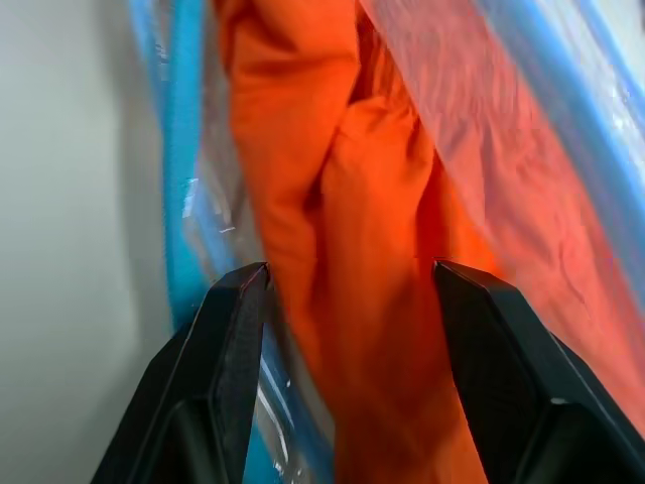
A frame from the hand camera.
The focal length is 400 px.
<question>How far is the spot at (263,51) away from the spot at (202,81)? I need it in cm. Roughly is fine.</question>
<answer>Approx. 2 cm</answer>
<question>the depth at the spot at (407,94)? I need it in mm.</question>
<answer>Approx. 128 mm</answer>
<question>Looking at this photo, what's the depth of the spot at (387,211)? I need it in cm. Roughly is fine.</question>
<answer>Approx. 10 cm</answer>
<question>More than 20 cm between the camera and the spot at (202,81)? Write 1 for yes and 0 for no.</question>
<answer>0</answer>
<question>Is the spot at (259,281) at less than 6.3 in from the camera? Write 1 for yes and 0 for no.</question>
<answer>1</answer>
